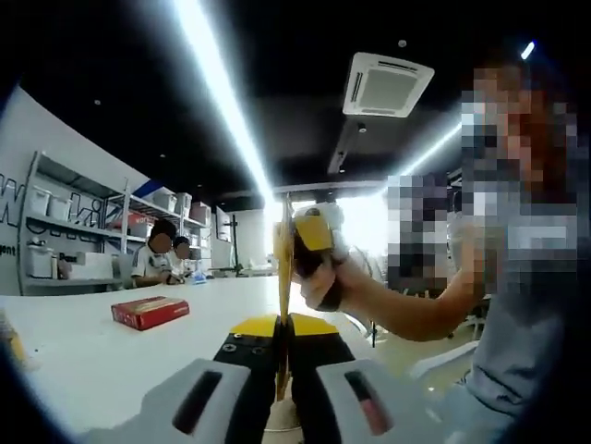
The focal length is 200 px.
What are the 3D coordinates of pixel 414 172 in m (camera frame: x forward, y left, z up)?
(4.017, -3.130, 1.281)

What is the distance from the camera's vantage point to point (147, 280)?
1.17m

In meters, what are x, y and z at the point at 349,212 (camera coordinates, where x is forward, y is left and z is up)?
(5.078, -1.629, 0.310)

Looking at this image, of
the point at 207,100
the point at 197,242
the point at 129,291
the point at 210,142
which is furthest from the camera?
the point at 197,242

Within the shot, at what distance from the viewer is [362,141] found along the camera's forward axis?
295.3 cm

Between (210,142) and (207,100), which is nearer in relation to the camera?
(207,100)

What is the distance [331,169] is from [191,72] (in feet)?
10.90

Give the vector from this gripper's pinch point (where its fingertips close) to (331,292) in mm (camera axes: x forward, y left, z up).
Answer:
(118, -58, -41)

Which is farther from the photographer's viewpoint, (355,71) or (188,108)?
(188,108)

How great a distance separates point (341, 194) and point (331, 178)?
0.84 meters

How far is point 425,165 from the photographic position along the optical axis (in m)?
3.53

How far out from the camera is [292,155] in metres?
3.40

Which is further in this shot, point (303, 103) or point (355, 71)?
point (303, 103)

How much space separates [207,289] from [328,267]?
1136mm

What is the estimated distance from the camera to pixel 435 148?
274.5 centimetres

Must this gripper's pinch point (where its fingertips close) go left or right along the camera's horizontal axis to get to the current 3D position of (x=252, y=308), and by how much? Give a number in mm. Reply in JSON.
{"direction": "left", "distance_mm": 134}

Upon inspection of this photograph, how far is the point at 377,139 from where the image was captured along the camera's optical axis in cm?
284.4

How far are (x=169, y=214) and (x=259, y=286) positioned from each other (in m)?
2.59

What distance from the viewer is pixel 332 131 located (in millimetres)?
2717

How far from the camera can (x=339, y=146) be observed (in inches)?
123.67

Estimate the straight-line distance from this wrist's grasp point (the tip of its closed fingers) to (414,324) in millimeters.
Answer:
237

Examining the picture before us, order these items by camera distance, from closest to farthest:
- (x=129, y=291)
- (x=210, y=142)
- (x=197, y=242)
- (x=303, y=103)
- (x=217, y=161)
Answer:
(x=129, y=291) → (x=303, y=103) → (x=210, y=142) → (x=217, y=161) → (x=197, y=242)

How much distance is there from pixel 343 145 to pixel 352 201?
2.34 metres

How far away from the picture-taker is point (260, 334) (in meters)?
0.09

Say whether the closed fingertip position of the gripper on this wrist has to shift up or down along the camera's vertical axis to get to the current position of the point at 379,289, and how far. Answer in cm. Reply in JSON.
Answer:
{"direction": "down", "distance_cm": 4.1}

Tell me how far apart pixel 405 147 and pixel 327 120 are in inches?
68.16

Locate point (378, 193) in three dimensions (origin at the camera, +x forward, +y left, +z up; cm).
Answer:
(500.7, -249.3, 83.9)
